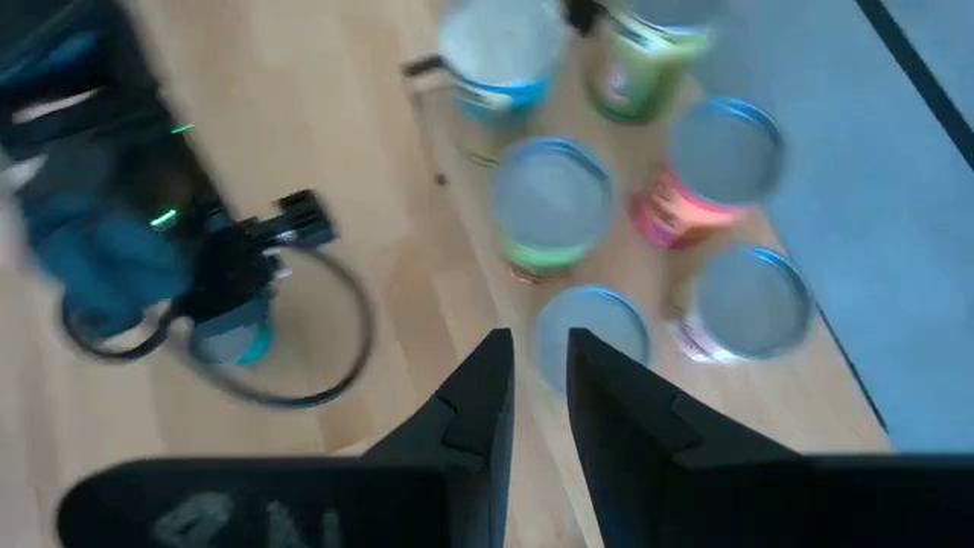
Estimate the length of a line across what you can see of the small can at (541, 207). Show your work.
True span ≈ 6.4 cm
Opposite edges: (496, 218), (614, 190)
Apparent span = √((614 − 496)² + (218 − 190)²) = 121 px
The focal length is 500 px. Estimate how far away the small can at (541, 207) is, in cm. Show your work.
Distance from the camera = focal length × true span ÷ apparent span = 500 × 6.4 ÷ 121 = 26.4 cm
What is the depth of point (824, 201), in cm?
134.6
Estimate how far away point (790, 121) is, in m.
1.402
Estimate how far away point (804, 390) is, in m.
0.311
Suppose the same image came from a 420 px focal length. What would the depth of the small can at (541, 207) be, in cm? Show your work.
Distance from the camera = focal length × true span ÷ apparent span = 420 × 6.4 ÷ 121 = 22.2 cm
